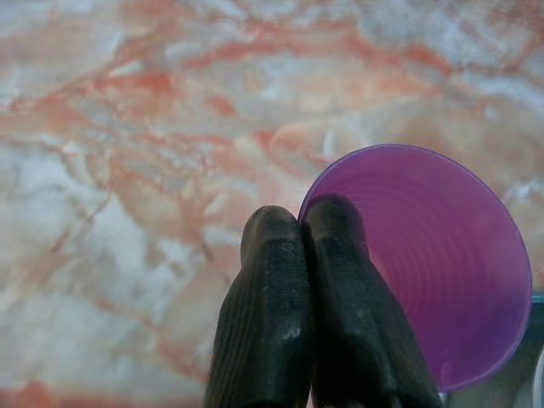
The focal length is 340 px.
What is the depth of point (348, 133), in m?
0.29
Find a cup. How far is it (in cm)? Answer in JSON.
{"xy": [442, 264], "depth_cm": 13.4}
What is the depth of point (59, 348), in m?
0.17
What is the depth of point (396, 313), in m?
0.06
